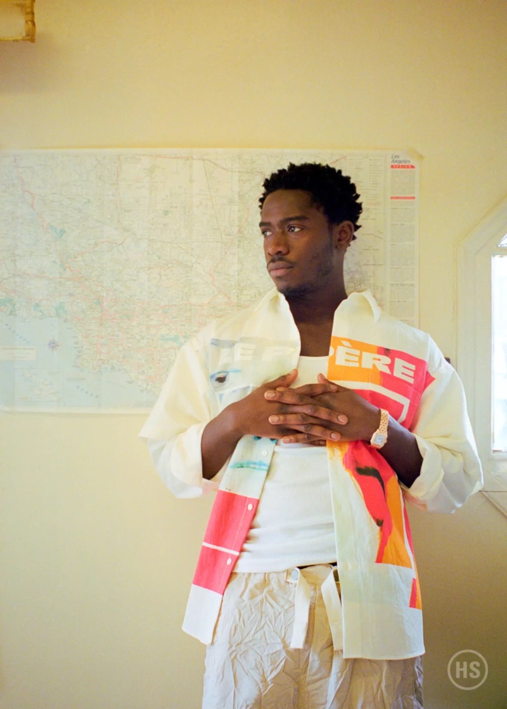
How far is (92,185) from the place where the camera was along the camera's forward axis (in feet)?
6.43

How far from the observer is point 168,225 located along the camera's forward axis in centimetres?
194

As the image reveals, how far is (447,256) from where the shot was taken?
1.93 metres

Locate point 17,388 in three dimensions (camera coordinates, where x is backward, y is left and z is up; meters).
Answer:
(-1.96, 0.84, -0.12)

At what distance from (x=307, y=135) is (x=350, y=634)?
5.15ft

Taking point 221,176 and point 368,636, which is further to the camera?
point 221,176

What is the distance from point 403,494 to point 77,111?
1719 millimetres

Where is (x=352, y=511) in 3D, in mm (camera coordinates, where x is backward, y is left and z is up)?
(-1345, -242, -383)

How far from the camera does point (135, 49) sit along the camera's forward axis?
77.8 inches

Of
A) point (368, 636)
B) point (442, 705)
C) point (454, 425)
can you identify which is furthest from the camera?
point (442, 705)

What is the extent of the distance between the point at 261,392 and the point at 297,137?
1028mm

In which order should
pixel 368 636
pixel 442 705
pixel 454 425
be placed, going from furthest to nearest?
pixel 442 705
pixel 454 425
pixel 368 636

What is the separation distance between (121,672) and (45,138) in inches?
74.6

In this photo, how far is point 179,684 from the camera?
6.13 feet

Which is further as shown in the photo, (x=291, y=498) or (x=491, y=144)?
(x=491, y=144)

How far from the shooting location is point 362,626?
4.14 feet

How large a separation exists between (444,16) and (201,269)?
4.08 ft

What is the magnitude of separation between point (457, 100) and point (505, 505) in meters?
1.43

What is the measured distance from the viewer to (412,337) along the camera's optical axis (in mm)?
1587

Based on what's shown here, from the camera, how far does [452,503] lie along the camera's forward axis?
5.01 feet

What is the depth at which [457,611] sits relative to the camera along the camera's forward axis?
1878 millimetres

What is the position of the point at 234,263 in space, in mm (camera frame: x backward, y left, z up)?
(-1929, 66, 319)
